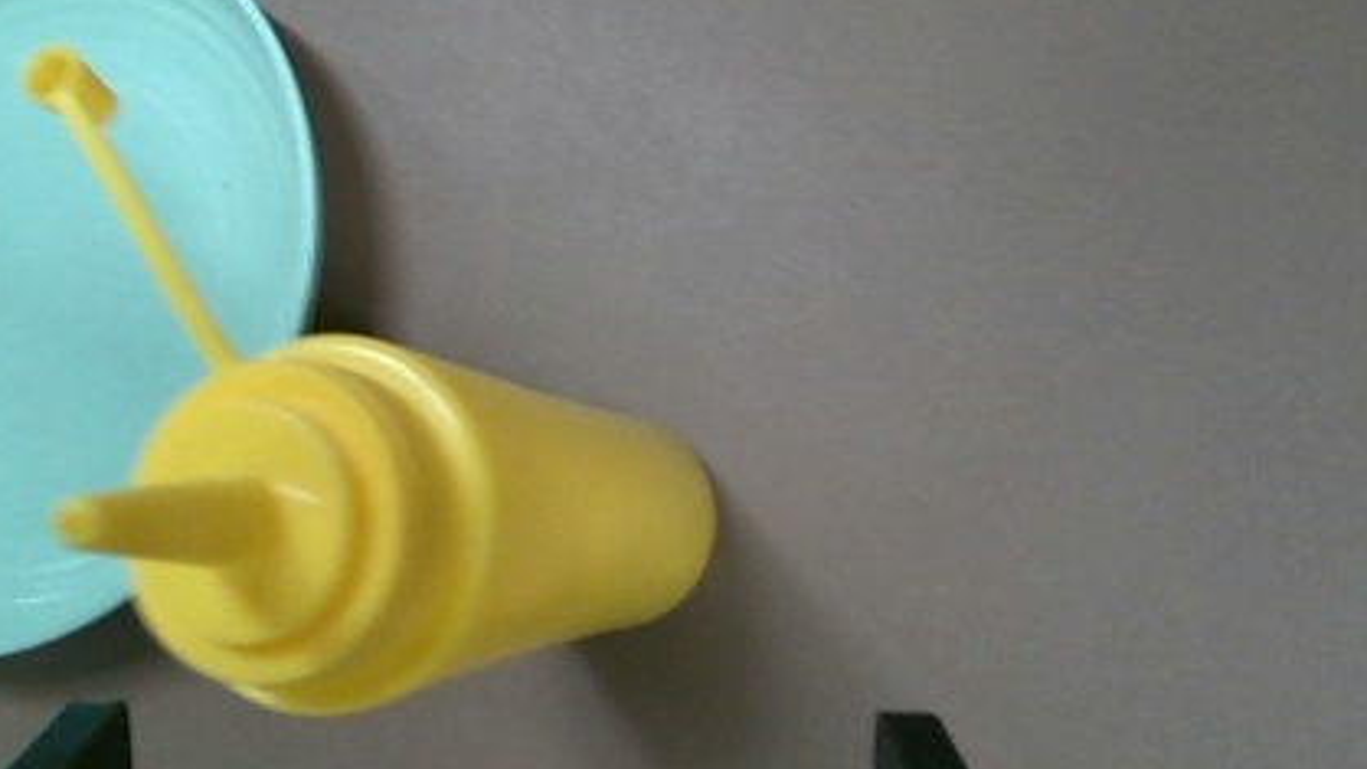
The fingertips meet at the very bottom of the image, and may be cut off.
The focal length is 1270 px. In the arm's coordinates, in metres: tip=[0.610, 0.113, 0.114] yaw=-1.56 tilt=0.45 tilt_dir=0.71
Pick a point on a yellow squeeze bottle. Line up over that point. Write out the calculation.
Yellow squeeze bottle: at (361, 518)
Where the gripper would land: (704, 665)
Error right in the image ≈ -0.011 m
Error up in the image ≈ 0.027 m
Image right, in the arm's axes = (cos(yaw), sin(yaw)) = (cos(-1.56), sin(-1.56)) = (0.011, -1.000)
Image up, in the arm's axes = (-sin(yaw), cos(yaw)) = (1.000, 0.011)
Move = error right × image right + error up × image up = -0.011 × (0.011, -1.000) + 0.027 × (1.000, 0.011) = (0.027, 0.011) m
Goal = tip + move = (0.610, 0.113) + (0.027, 0.011) = (0.637, 0.124) m
Length of the move = √(0.027² + 0.011²) = 0.029 m
Lined up to begin with (within 0.02 m)? 0.029 ≥ 0.02, so no
